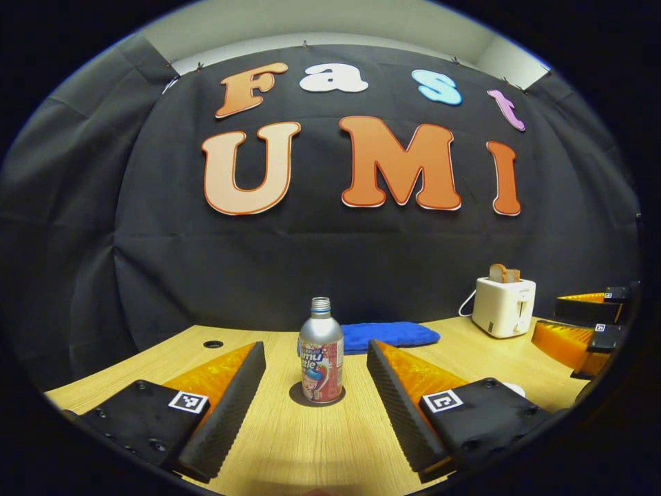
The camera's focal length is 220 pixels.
Prompt: Of pixel x=261, y=187 and pixel x=337, y=409, which sits deeper in the scene?
[A] pixel x=337, y=409
[B] pixel x=261, y=187
Response: [B]

Prompt: In this picture, how far from the camera is pixel x=248, y=137?
[A] 26 cm
[B] 53 cm
Response: [B]

Prompt: I need the actual distance from pixel x=383, y=279 to the dark coaster located at x=297, y=398, not the on-screen one.
[A] 9 cm
[B] 19 cm
[C] 4 cm
[D] 41 cm
Response: [D]

Prompt: What distance separates the dark coaster located at x=297, y=398 from the camera?
[A] 13 cm
[B] 57 cm
[C] 27 cm
[D] 119 cm
Response: [C]

Prompt: Estimate depth: pixel x=202, y=110.
[A] 18 cm
[B] 90 cm
[C] 52 cm
[D] 30 cm
Response: [C]

